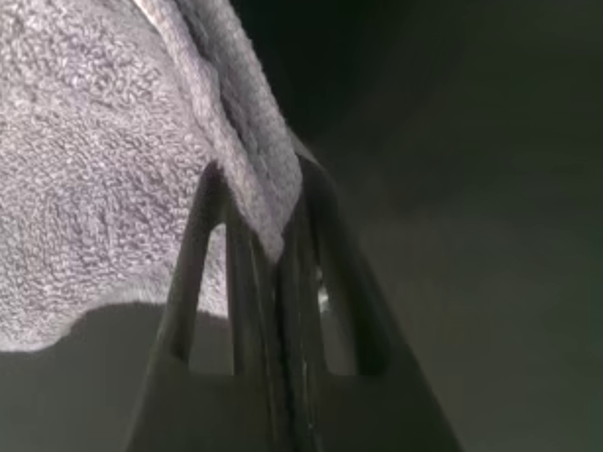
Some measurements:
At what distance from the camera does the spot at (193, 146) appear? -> The camera is 16.3 cm from the spot at (193, 146).
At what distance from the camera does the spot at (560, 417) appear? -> The camera is 20.7 cm from the spot at (560, 417).
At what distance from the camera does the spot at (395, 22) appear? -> The camera is 14.8 cm from the spot at (395, 22).
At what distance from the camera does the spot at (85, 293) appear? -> The camera is 19.0 cm from the spot at (85, 293).
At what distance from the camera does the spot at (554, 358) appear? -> The camera is 19.5 cm from the spot at (554, 358).
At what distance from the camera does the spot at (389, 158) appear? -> The camera is 16.7 cm from the spot at (389, 158).
